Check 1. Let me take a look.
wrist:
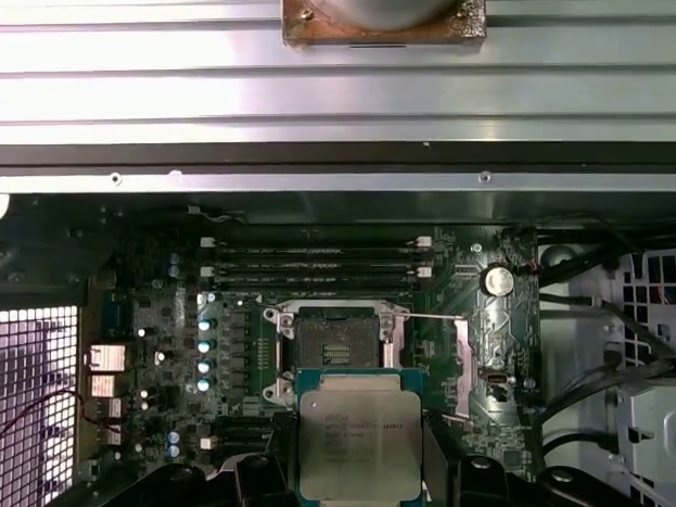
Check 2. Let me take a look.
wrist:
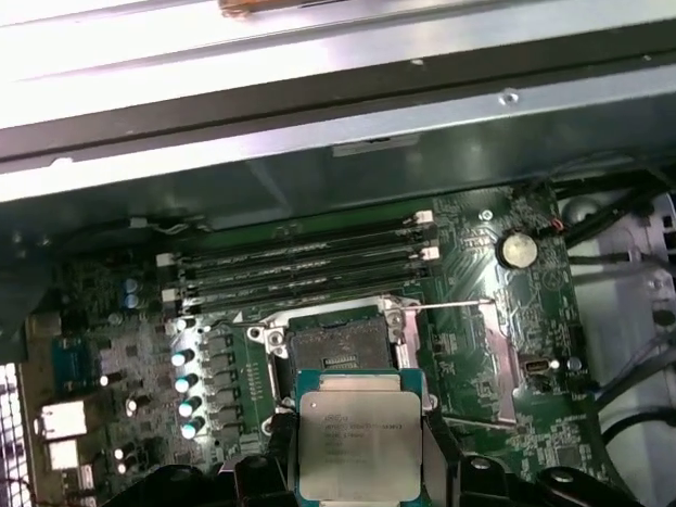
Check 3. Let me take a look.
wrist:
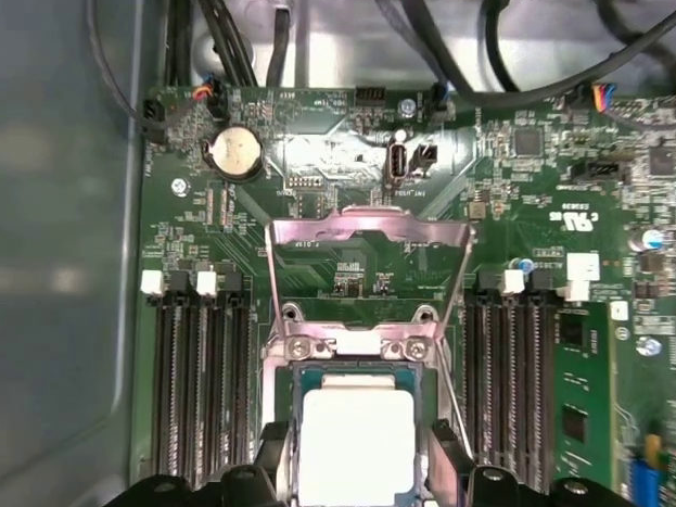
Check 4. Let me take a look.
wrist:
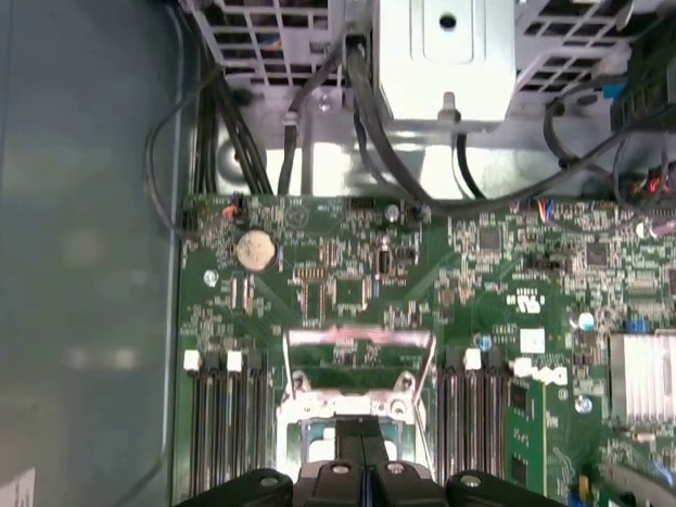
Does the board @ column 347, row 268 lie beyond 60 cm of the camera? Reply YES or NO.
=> NO.
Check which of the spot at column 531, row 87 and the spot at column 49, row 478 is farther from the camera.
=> The spot at column 531, row 87.
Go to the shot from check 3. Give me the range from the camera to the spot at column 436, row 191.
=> About 18.1 cm.
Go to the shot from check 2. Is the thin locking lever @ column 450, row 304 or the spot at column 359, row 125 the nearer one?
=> The spot at column 359, row 125.
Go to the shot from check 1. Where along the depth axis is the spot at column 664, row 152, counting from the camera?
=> About 15.7 cm.
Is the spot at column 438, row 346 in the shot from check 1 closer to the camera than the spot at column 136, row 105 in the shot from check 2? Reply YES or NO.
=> NO.
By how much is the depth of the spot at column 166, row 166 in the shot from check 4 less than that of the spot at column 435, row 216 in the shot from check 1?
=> 7.8 cm.
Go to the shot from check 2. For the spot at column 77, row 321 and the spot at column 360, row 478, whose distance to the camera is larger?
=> The spot at column 77, row 321.
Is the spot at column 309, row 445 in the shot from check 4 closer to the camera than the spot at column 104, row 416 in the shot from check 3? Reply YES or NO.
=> NO.
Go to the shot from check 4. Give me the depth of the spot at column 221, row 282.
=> About 22.4 cm.
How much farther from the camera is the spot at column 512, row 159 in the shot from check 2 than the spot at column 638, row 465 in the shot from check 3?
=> 3.6 cm.
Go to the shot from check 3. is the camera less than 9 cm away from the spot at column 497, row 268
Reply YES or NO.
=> NO.
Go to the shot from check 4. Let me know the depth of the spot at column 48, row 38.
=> About 12.3 cm.
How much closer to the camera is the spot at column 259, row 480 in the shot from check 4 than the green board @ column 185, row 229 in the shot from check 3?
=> 7.5 cm.
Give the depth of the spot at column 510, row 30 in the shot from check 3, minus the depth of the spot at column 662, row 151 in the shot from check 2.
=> -3.5 cm.
